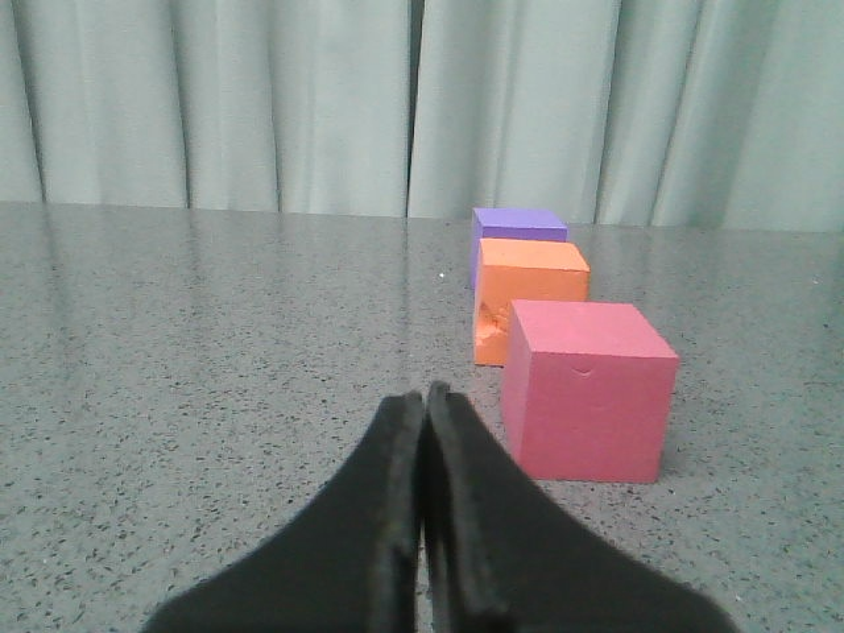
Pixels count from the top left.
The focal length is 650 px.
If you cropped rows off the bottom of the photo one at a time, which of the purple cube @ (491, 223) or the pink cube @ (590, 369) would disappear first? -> the pink cube
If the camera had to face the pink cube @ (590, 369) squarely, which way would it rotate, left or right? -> right
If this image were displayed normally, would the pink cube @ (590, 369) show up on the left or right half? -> right
